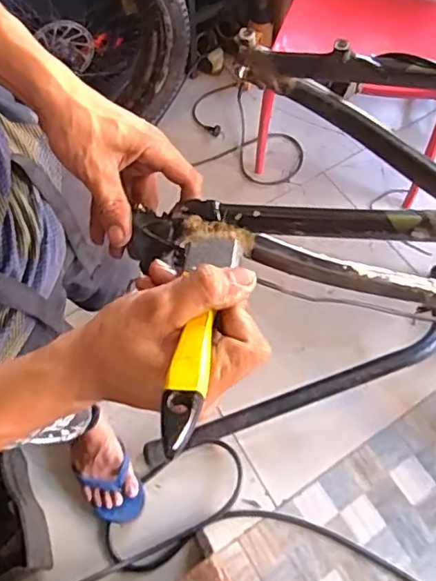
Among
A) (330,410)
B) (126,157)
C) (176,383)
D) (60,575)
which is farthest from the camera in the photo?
(330,410)

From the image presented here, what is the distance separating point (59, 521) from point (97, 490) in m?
0.09

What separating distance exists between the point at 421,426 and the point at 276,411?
31.1 cm

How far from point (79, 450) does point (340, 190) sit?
0.93 metres

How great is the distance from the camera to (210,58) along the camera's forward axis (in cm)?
161.0

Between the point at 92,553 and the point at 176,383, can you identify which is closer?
the point at 176,383

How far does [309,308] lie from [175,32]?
2.580 feet

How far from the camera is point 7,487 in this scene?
1.13 m

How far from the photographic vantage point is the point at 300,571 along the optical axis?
1.21 m

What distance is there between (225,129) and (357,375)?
83.2cm

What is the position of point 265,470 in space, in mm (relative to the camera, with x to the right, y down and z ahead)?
(93, 352, 1283)

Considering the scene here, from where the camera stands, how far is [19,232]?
513 millimetres

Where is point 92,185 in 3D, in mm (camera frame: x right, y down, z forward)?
(-95, -80, 403)

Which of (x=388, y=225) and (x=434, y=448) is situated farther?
(x=434, y=448)

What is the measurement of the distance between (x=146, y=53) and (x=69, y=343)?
48.58 inches

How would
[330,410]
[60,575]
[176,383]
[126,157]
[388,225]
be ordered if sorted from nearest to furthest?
[176,383] < [388,225] < [126,157] < [60,575] < [330,410]

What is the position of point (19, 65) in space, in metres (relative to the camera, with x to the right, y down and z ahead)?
(-0.148, -0.167, 0.375)

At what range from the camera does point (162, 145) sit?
411 mm

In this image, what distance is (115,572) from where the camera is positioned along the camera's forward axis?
119.3 cm

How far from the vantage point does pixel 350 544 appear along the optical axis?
4.016 feet

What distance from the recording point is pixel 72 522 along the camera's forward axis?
1.24 metres

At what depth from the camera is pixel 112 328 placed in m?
0.34
